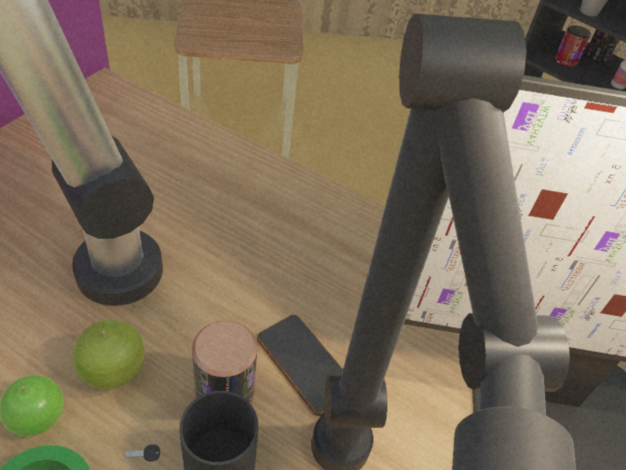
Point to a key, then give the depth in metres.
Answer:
[145,453], 0.712 metres

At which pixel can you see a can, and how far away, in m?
[224, 359], 0.685 m

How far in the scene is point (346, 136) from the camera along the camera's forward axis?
256.5 centimetres

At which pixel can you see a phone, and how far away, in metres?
[300, 359], 0.812 metres

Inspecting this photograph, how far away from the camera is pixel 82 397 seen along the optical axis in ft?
2.47

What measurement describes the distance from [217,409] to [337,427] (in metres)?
0.14

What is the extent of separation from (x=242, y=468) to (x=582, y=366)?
1.366ft

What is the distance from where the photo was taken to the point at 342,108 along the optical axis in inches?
106.08

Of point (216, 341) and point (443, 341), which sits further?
point (443, 341)

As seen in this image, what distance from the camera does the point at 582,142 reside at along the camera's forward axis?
1.634ft

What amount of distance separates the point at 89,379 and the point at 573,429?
0.60 m

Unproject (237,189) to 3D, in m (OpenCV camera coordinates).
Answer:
(-0.127, -0.075, 1.026)

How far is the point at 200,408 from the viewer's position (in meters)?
0.68

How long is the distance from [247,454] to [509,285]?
1.188ft

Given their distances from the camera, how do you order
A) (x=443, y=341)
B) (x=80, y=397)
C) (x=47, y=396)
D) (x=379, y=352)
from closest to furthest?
(x=379, y=352) < (x=47, y=396) < (x=80, y=397) < (x=443, y=341)

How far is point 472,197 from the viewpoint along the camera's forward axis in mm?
380

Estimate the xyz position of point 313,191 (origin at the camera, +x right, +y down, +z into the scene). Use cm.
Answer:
(0.1, -7.3, 104.3)

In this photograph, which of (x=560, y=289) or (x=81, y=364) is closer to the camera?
(x=560, y=289)

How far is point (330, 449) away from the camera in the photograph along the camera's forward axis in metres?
0.71

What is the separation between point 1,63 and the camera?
569mm
